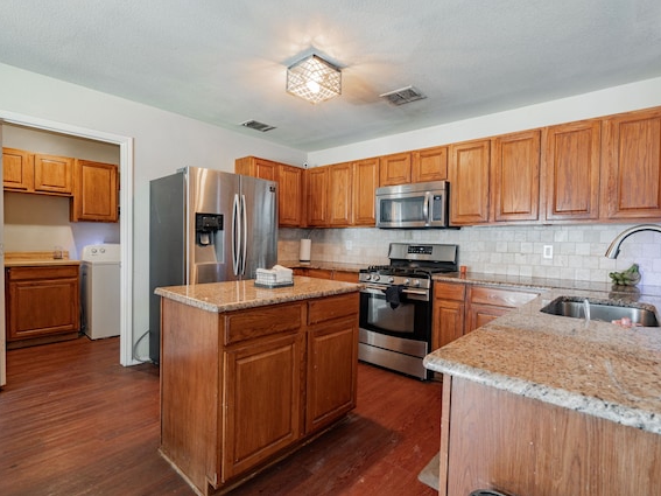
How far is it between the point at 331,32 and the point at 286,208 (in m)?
2.48

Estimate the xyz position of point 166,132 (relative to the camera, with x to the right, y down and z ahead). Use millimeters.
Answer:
(-1654, -1167, 3539)

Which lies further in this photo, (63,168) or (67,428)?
(63,168)

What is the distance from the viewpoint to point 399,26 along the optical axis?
197 cm

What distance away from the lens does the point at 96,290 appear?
4134 millimetres

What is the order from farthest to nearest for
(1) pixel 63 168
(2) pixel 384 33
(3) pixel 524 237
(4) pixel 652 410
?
(1) pixel 63 168 > (3) pixel 524 237 > (2) pixel 384 33 > (4) pixel 652 410

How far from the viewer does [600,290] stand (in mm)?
2276

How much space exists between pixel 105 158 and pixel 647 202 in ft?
19.5

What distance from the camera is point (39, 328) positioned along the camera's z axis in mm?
3913

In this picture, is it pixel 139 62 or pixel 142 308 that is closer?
pixel 139 62

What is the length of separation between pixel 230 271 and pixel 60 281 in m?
2.34

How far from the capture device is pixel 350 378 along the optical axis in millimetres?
2260

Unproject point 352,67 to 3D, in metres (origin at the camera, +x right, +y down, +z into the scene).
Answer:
(0.16, -1.31, 2.47)

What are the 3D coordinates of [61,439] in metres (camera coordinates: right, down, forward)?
(-1.60, 1.14, 2.12)

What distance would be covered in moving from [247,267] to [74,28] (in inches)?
81.4

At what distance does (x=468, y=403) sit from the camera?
2.65 feet

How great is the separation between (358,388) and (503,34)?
107 inches

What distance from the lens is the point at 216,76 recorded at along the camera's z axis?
2.71m

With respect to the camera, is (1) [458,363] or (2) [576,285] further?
(2) [576,285]

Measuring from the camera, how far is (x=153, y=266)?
3.40m

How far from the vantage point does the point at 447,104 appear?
10.0ft

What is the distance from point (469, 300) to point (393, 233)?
139 cm

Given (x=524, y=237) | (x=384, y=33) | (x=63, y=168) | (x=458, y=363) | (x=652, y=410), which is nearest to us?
(x=652, y=410)
